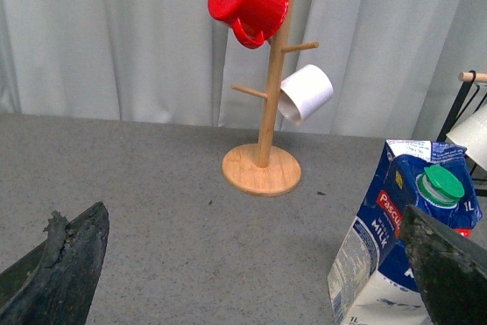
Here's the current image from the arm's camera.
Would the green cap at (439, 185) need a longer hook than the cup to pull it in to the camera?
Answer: no
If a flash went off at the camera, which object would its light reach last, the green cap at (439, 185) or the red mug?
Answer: the red mug
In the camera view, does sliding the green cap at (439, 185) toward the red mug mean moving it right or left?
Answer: left
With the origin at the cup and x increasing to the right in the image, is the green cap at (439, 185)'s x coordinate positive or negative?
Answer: positive
